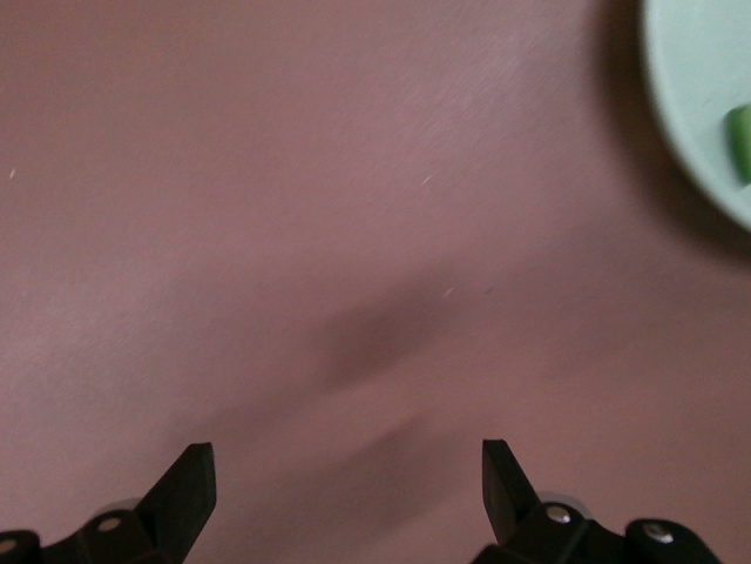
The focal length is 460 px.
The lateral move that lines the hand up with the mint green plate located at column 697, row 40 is 0.142m right.
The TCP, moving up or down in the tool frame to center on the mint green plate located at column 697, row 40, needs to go 0.156m up.
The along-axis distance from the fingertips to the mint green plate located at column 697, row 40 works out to 0.037m.
